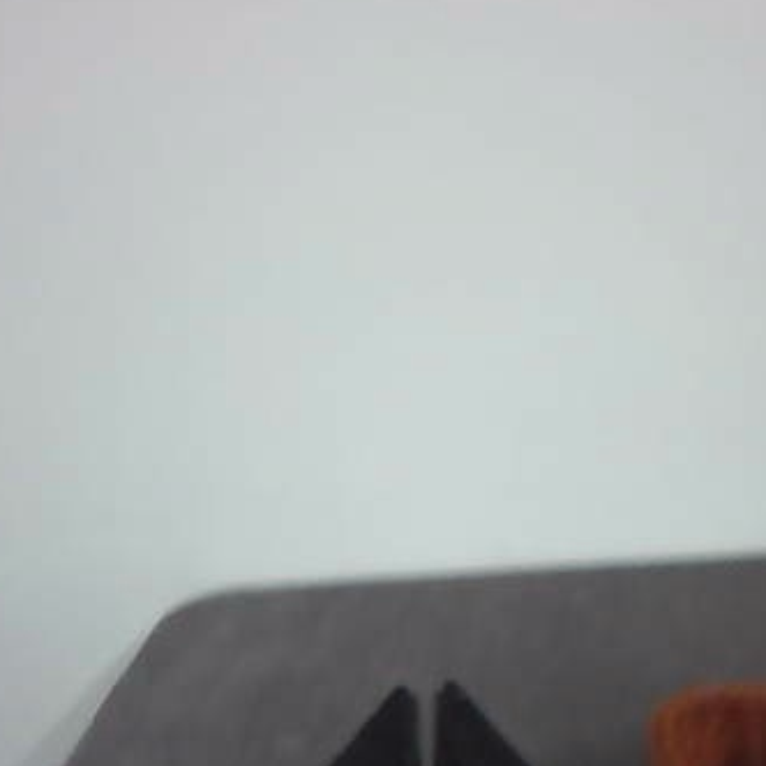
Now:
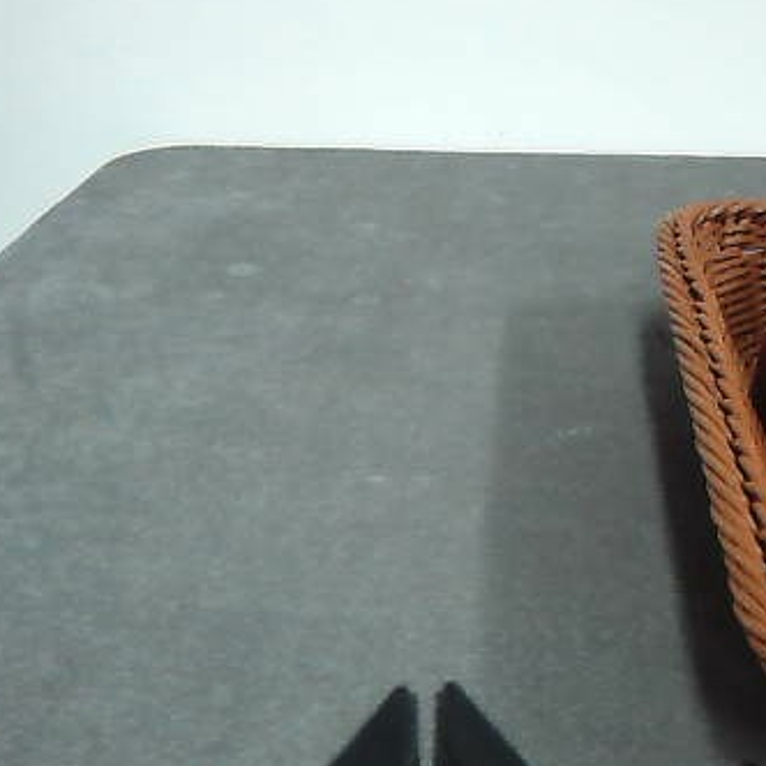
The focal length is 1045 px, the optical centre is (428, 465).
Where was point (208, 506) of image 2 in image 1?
out of view
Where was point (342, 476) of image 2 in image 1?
out of view
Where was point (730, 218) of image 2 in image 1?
[708, 708]
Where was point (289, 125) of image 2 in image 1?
[318, 567]
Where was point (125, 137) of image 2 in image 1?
[175, 586]
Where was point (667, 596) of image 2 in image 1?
out of view
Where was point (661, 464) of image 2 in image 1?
out of view
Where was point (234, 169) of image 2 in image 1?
[272, 614]
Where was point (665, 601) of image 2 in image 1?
out of view
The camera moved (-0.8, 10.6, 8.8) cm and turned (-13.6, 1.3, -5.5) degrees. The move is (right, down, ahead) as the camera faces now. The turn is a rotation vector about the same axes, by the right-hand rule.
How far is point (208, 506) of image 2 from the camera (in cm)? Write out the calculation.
In image 1: out of view, so can't triangulate
Depth by eye ≈ 35.7 cm
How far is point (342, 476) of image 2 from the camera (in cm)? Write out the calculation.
In image 1: out of view, so can't triangulate
Depth by eye ≈ 37.2 cm
